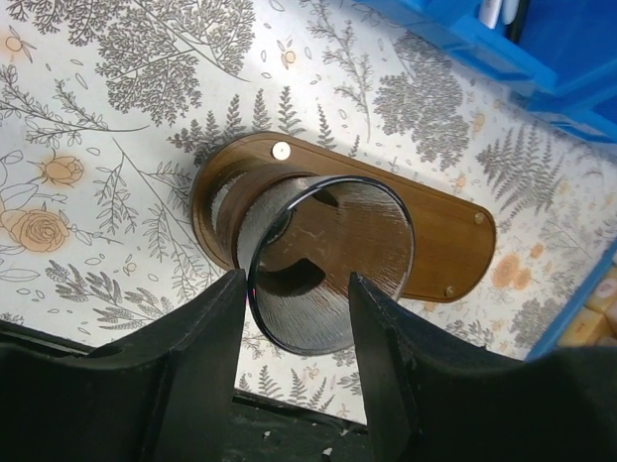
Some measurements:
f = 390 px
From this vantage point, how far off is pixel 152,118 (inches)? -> 9.4 inches
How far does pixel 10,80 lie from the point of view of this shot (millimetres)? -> 200 millimetres
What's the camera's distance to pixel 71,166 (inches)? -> 8.9 inches
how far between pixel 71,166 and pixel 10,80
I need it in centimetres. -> 5.1 centimetres
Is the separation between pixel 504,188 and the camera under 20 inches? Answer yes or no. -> Yes
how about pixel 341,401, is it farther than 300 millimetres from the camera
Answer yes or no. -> Yes
